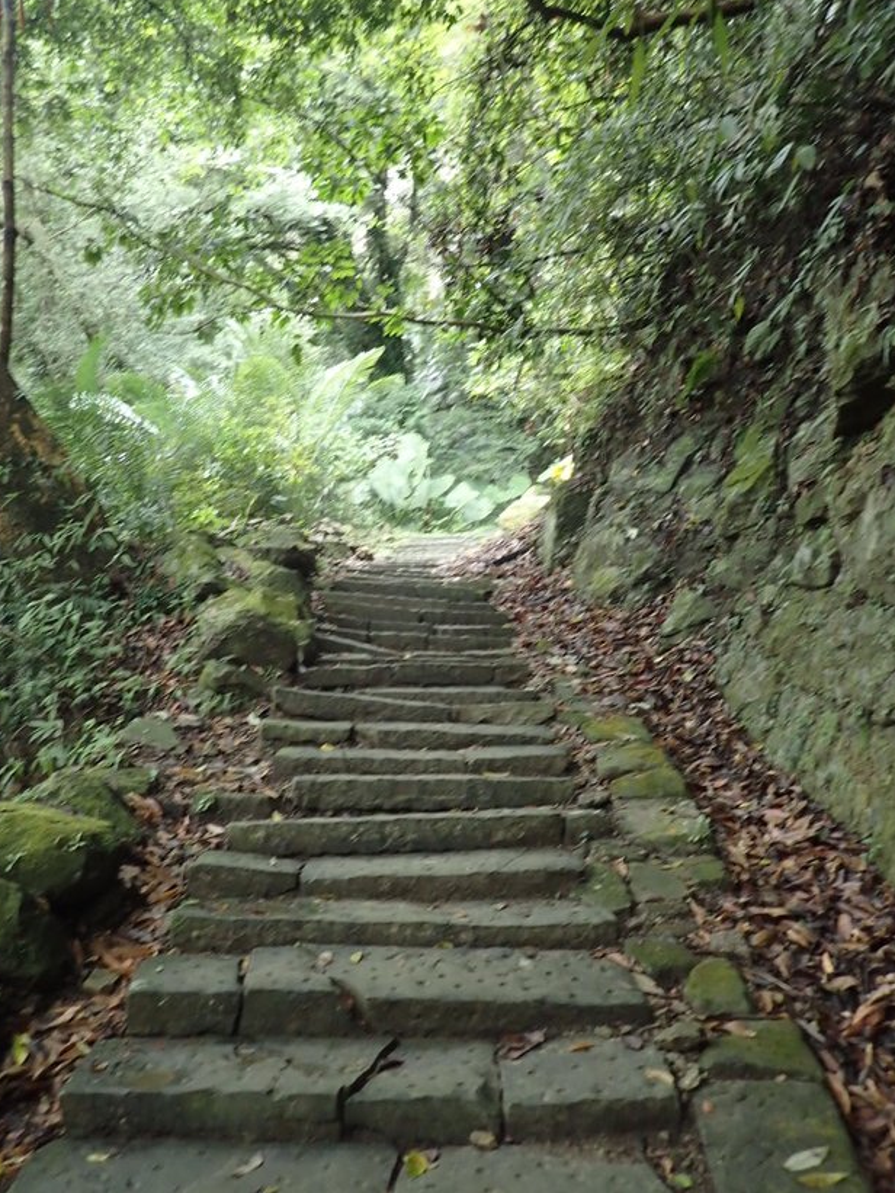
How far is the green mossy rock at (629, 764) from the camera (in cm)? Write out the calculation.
Edges: (593, 769), (662, 750)
True size ≈ 34.8 cm
Size in the image = sqrt((662 - 593)^2 + (769 - 750)^2) = 72 px
Focal length ≈ 890 px
Distance = focal length * true size / size in the image = 890 * 34.8 / 72 = 430.2 cm
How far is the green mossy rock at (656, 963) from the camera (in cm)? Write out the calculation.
Edges: (629, 939), (682, 981)
True size ≈ 23.6 cm
Size in the image = sqrt((682 - 629)^2 + (981 - 939)^2) = 68 px
Distance = focal length * true size / size in the image = 890 * 23.6 / 68 = 308.9 cm
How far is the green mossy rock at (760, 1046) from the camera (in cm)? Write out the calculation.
Edges: (698, 1058), (817, 1060)
True size ≈ 35.5 cm
Size in the image = sqrt((817 - 698)^2 + (1060 - 1058)^2) = 119 px
Distance = focal length * true size / size in the image = 890 * 35.5 / 119 = 265.5 cm
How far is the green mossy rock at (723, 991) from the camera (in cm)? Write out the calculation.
Edges: (683, 993), (749, 994)
True size ≈ 21.8 cm
Size in the image = sqrt((749 - 683)^2 + (994 - 993)^2) = 66 px
Distance = focal length * true size / size in the image = 890 * 21.8 / 66 = 294.0 cm
